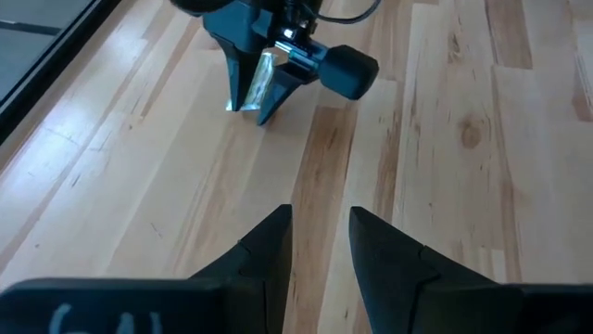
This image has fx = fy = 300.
- How far is the strip seen at (262, 79) displaced vertically from the end effector's aim, in the end effector frame? Roughly is fine.
- 38 mm up.
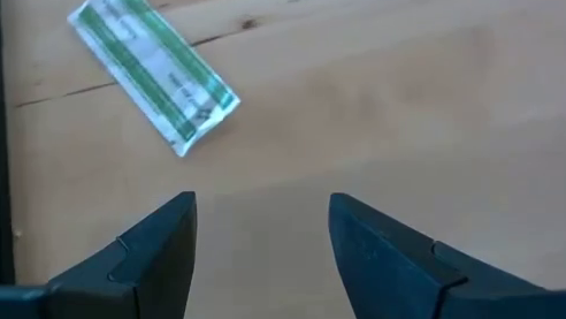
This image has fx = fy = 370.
- How far is the narrow white-and-green strip packet seen at (155, 67) displaced vertically from the end effector's aim, in the end effector frame? Roughly is fine.
- 32 mm up.
